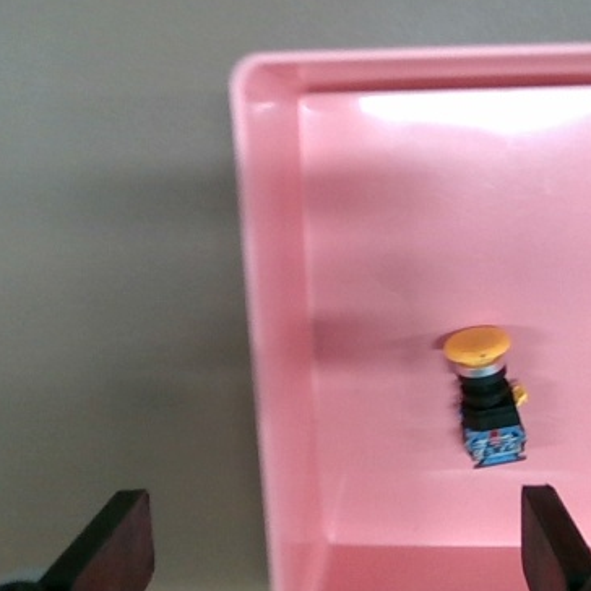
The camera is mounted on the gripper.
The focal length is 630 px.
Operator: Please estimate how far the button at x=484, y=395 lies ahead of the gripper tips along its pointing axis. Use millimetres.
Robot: 201 millimetres
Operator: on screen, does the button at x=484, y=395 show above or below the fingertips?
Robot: above
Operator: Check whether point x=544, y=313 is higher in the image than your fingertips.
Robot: yes
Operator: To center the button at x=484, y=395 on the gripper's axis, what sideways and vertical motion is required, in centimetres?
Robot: right 7.5 centimetres / down 3.7 centimetres
